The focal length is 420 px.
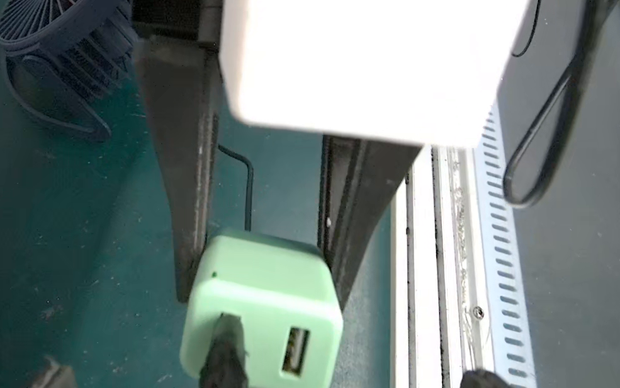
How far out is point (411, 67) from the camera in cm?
6.1

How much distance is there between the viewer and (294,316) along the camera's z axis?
0.117 meters

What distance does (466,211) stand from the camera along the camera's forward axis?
430 mm

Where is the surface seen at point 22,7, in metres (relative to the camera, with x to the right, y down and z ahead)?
(-0.213, -0.130, 0.285)

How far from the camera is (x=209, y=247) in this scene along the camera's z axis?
0.422ft

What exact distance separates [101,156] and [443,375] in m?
0.325

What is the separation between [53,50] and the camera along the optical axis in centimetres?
25.6

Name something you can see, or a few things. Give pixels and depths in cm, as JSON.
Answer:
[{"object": "dark blue fan", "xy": [68, 14], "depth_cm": 24.9}]

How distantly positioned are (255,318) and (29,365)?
0.241 meters

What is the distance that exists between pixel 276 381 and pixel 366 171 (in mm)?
60

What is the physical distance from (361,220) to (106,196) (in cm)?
26.1

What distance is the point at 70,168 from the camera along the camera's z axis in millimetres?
321

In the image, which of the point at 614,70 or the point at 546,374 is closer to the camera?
the point at 546,374

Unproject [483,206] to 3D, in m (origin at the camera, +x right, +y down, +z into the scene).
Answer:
(0.168, 0.009, 0.437)

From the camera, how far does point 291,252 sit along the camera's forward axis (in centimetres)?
13.8

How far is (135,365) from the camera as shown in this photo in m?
0.292

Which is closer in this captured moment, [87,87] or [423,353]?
[87,87]

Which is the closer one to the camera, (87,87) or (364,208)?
(364,208)
